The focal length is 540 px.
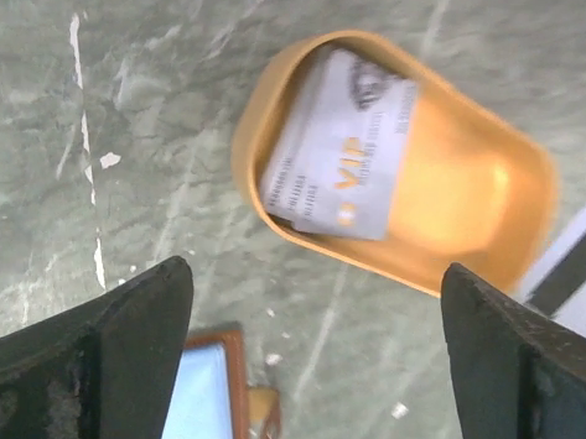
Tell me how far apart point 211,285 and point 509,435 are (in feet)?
0.696

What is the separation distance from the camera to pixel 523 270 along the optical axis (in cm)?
31.2

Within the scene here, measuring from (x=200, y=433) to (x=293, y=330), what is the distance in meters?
0.073

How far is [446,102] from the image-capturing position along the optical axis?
0.933 ft

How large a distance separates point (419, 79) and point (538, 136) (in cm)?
12.5

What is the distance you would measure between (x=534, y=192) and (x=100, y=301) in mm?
278

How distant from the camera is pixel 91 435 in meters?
0.092

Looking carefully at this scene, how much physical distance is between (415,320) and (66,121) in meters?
0.233

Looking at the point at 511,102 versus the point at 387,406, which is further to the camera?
the point at 387,406

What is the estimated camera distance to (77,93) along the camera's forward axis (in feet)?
0.789

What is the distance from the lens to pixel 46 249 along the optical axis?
25.2 cm

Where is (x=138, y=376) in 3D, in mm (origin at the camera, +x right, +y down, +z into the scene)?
(-31, 32, 112)

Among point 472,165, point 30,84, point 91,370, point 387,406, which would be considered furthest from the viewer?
point 387,406

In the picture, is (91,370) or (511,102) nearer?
(91,370)

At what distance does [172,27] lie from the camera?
24.8 cm

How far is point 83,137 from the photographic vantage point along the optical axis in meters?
0.246

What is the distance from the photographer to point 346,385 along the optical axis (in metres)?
0.336

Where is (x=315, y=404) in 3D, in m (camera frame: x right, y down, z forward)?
(0.014, 0.114, 0.330)

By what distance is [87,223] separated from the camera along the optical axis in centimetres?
25.6

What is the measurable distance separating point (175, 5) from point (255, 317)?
0.540ft

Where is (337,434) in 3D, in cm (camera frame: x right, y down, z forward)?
(2.9, 13.7, 34.2)

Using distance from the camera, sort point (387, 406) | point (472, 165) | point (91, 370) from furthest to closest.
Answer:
1. point (387, 406)
2. point (472, 165)
3. point (91, 370)

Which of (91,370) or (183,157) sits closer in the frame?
(91,370)
